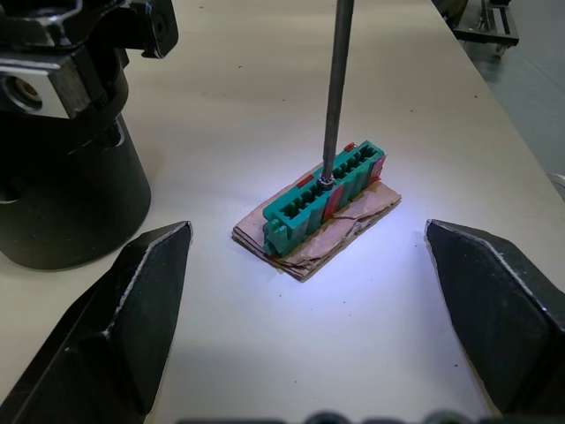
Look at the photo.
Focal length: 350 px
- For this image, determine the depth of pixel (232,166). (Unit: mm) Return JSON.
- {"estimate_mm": 127}
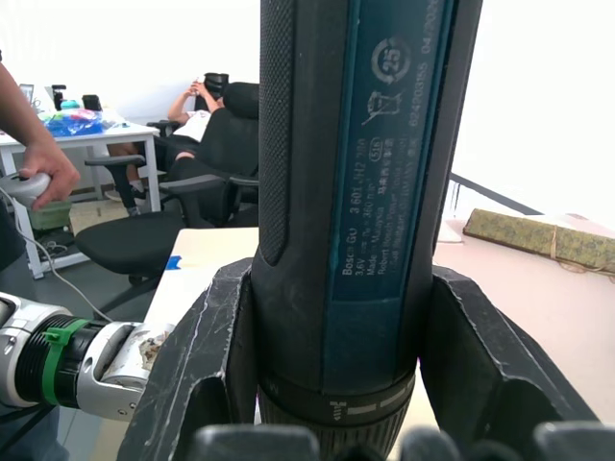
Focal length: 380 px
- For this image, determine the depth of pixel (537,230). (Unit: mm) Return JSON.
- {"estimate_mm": 589}
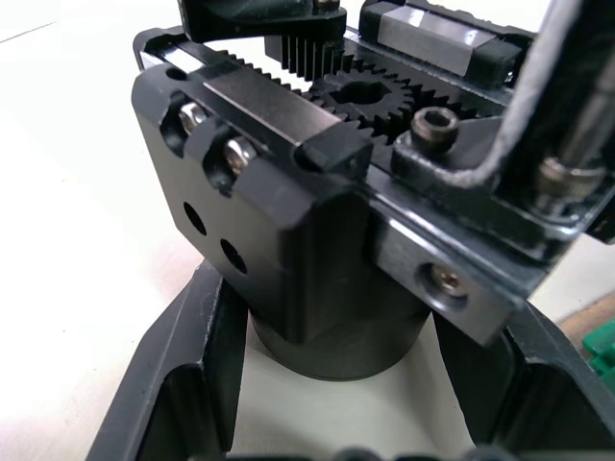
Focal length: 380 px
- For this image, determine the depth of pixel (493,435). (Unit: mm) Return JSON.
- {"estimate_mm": 66}
